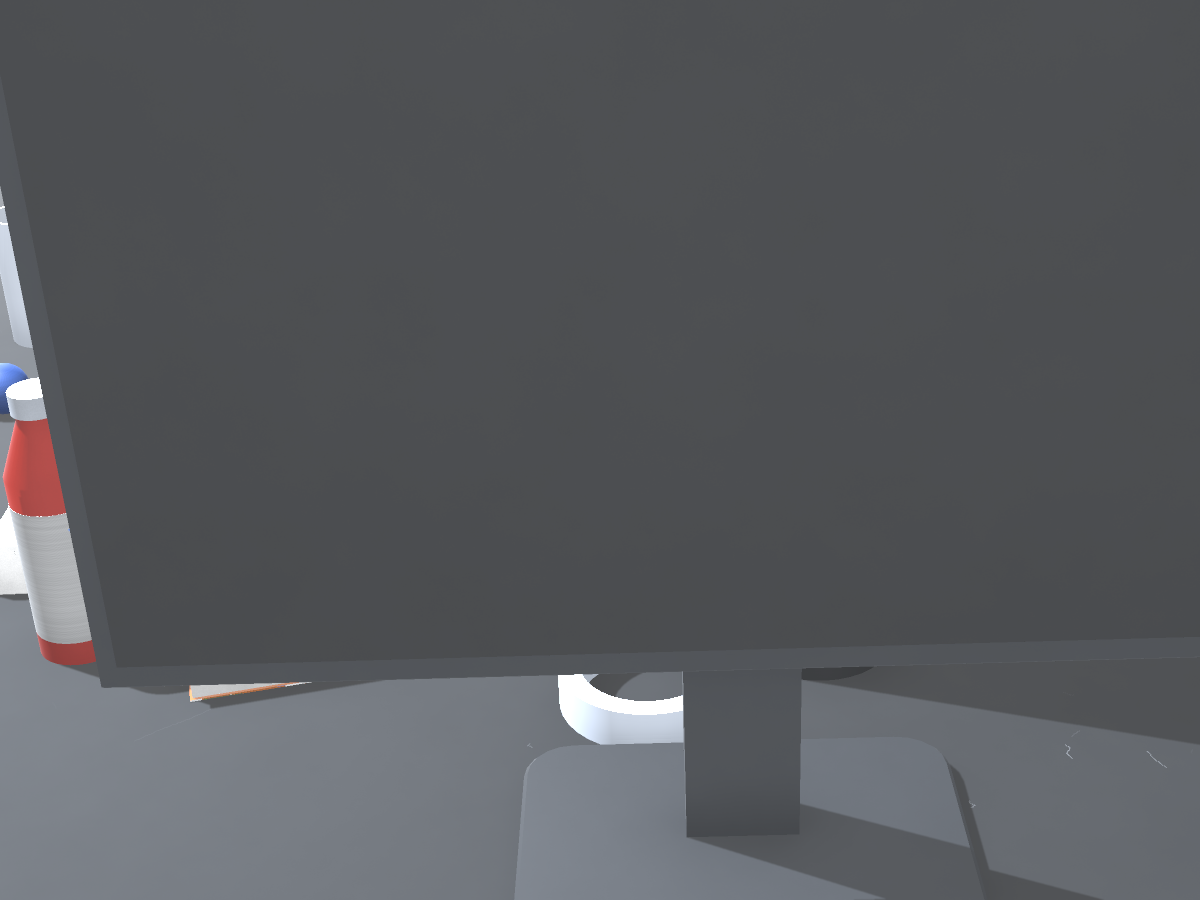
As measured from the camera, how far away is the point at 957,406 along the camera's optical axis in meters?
0.73

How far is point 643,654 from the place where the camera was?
79.3cm

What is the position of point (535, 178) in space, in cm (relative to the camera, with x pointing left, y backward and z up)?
(2.6, -69.2, 10.8)

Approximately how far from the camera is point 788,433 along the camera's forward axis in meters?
0.74

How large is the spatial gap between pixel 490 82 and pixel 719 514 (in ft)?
0.70

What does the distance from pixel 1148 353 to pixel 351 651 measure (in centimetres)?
37.2

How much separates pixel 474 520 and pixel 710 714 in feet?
0.50

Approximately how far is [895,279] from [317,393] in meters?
0.24

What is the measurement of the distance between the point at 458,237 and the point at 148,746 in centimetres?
40.0

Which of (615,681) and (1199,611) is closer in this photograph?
(1199,611)

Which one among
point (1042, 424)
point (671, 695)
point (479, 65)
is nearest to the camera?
point (479, 65)

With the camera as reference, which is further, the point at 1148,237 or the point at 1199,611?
the point at 1199,611

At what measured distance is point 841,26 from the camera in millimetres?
664

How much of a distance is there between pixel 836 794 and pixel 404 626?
0.24 m

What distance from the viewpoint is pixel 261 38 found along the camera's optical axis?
2.191 ft

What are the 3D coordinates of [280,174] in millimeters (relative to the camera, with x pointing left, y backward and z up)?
(127, -692, 110)

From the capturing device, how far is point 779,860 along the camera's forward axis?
83.3 cm

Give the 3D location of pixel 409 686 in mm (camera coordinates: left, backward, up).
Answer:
(109, -995, -135)

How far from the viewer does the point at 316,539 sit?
0.77m

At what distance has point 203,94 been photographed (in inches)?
26.69

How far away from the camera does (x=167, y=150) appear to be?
688 millimetres

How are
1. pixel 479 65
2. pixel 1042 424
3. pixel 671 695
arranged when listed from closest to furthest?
1. pixel 479 65
2. pixel 1042 424
3. pixel 671 695

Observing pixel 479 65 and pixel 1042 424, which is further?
pixel 1042 424
